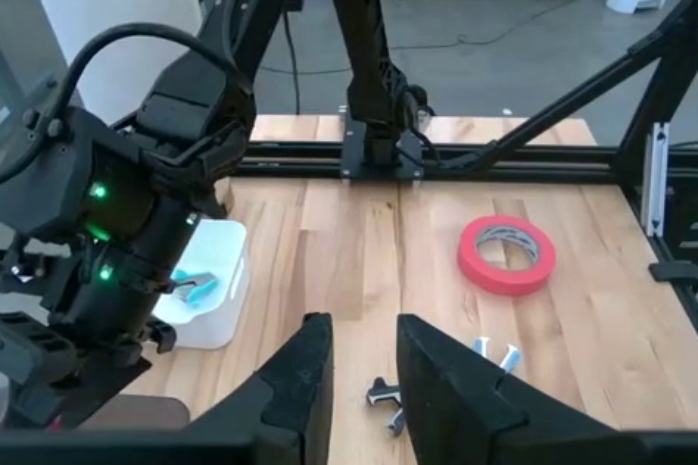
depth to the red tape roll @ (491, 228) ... 64 centimeters
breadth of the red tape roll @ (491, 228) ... 12 centimeters
